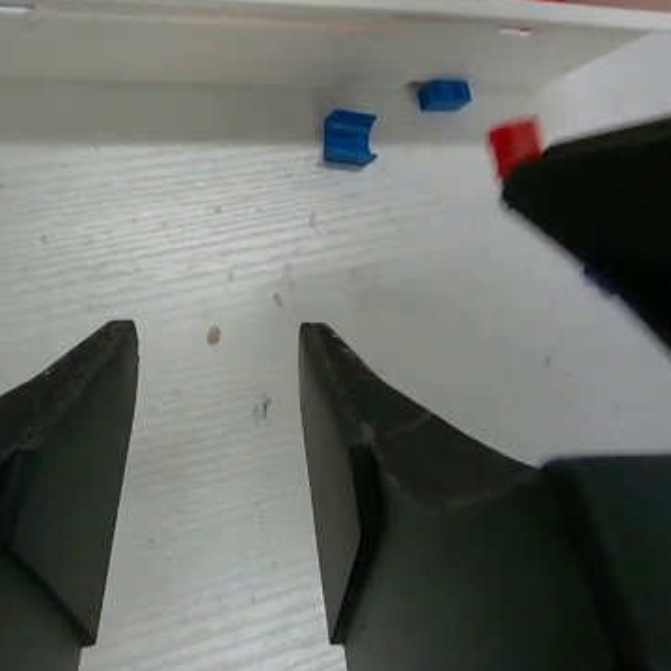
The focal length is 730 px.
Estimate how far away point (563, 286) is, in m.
0.272
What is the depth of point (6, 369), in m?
0.206
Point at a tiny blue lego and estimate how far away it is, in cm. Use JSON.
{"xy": [440, 94], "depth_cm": 26.0}
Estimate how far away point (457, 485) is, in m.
0.068
